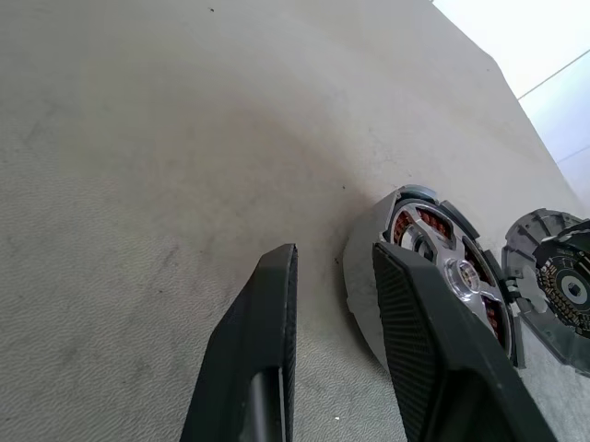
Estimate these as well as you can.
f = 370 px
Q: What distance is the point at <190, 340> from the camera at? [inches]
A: Roughly 4.4 in.
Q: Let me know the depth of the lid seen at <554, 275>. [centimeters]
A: Approximately 19.3 cm.
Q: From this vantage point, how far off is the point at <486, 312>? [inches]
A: Around 6.5 in.
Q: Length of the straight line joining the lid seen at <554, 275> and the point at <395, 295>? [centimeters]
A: Best guess: 16.1 cm.
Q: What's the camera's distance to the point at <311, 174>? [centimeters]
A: Approximately 18.7 cm.
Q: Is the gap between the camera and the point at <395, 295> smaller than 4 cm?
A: no
